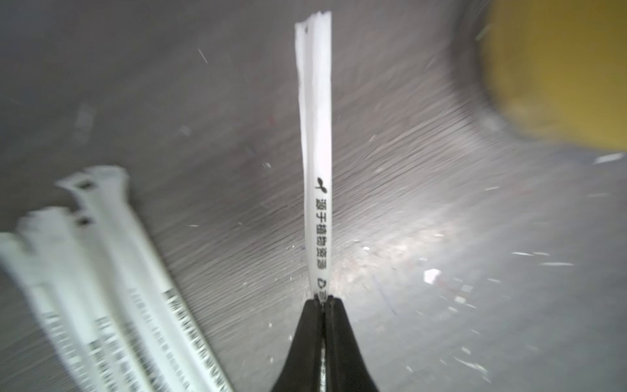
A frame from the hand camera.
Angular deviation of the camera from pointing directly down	10°
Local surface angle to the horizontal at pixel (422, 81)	0°
